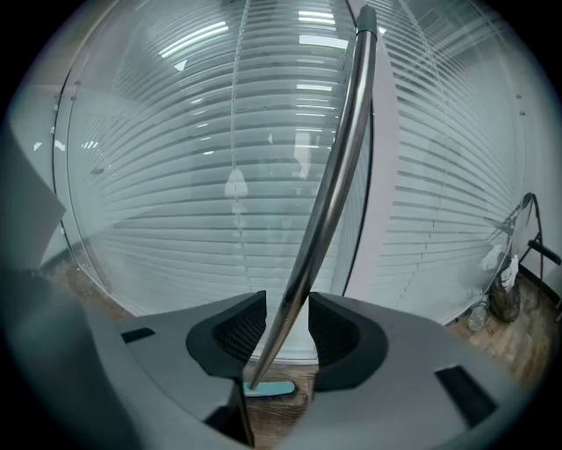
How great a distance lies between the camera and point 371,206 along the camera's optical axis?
16.6 cm

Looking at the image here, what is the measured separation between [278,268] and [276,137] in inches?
8.12

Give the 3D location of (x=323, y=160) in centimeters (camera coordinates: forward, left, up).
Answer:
(16.2, -5.5, 8.8)

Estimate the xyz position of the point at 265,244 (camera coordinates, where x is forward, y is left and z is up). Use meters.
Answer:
(0.215, 0.027, -0.031)

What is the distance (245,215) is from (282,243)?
0.072 m

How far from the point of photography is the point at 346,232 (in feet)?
0.642

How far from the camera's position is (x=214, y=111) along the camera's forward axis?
143 mm

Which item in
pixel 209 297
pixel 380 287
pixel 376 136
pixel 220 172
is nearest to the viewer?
pixel 376 136

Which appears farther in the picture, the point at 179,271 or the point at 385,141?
the point at 179,271

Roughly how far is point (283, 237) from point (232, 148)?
0.152 metres

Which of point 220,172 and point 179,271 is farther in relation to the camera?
point 179,271

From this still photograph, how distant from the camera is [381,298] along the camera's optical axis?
0.238 metres

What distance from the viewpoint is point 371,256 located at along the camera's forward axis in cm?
19.7

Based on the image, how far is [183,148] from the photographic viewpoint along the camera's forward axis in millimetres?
163

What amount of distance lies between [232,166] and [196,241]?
6.07 inches

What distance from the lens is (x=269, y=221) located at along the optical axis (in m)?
0.201

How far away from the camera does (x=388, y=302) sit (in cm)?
24.5

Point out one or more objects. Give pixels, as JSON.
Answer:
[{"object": "pole", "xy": [329, 202]}]
